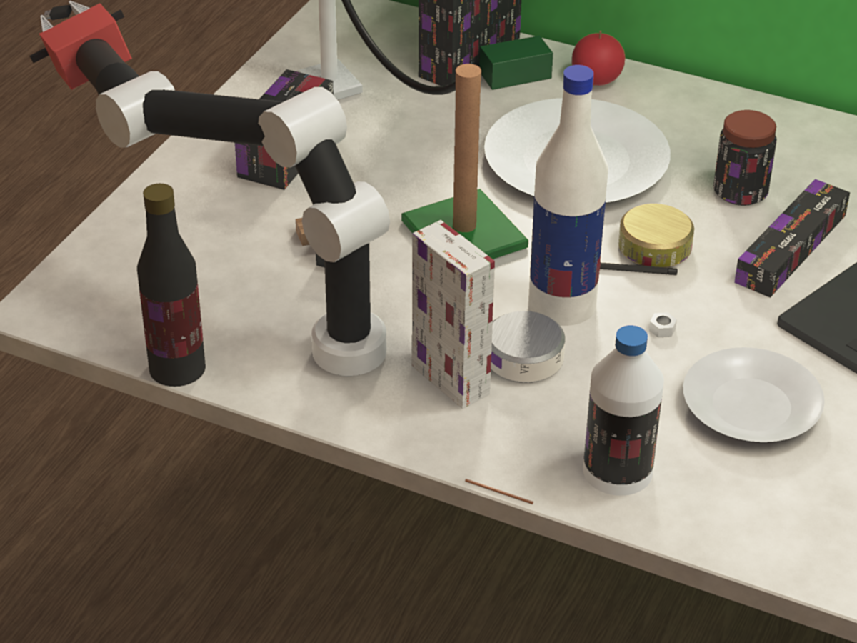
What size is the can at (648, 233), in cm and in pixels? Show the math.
Actual size ≈ 8.4 cm
Edge pixels: (619, 231), (693, 238)
Apparent size = √((693 - 619)² + (238 - 231)²) = 74 px
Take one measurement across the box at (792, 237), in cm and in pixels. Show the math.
Actual size ≈ 5.5 cm
Edge pixels: (774, 221), (810, 254)
Apparent size = √((810 - 774)² + (254 - 221)²) = 49 px
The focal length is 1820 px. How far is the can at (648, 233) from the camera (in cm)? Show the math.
Depth = focal length · actual size / apparent size = 1820 · 8.4 / 74 = 206.6 cm
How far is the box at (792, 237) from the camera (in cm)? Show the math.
Depth = focal length · actual size / apparent size = 1820 · 5.5 / 49 = 204.3 cm
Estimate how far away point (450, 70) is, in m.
2.340
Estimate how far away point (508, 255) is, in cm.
209.4
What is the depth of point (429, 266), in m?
1.829
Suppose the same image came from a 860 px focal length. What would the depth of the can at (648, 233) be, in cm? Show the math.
Depth = focal length · actual size / apparent size = 860 · 8.4 / 74 = 97.6 cm
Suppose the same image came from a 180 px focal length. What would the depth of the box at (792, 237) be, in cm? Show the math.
Depth = focal length · actual size / apparent size = 180 · 5.5 / 49 = 20.2 cm
